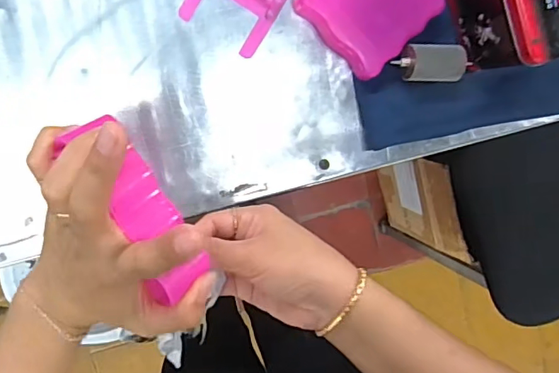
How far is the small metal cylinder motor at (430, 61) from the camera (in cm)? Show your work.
Edge pixels: (390, 63), (470, 64)
Actual span ~ 7.7 cm
Span in the image = sqrt((470 - 390)**2 + (64 - 63)**2) = 80 px
Focal length ~ 500 px
Distance from the camera = focal length * actual span / span in the image = 500 * 7.7 / 80 = 48.1 cm
